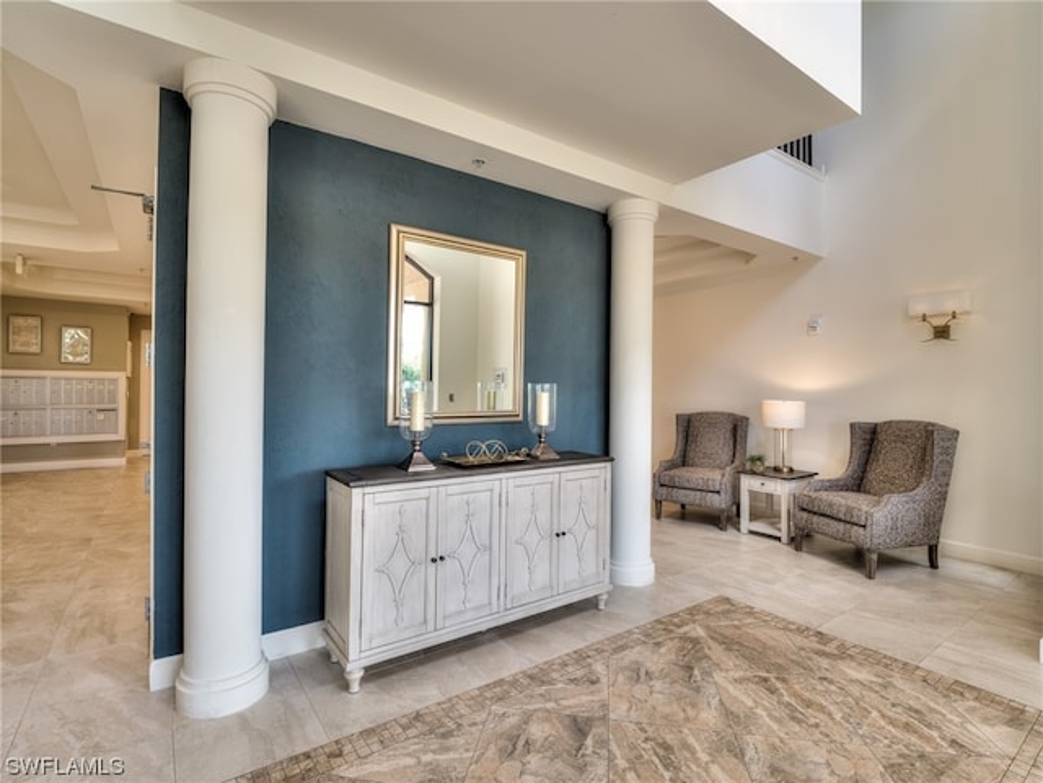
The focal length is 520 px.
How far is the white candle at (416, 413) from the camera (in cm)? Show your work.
Edge pixels: (417, 389), (417, 432)
Physical span ≈ 20.6 cm
Span in the image = 432 − 389 = 43 px
Distance from the camera = focal length × physical span / span in the image = 520 × 20.6 / 43 = 249.1 cm
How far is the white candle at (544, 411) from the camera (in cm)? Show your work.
Edge pixels: (543, 391), (542, 427)
Physical span ≈ 20.8 cm
Span in the image = √((543 − 542)² + (427 − 391)²) = 36 px
Distance from the camera = focal length × physical span / span in the image = 520 × 20.8 / 36 = 300.4 cm
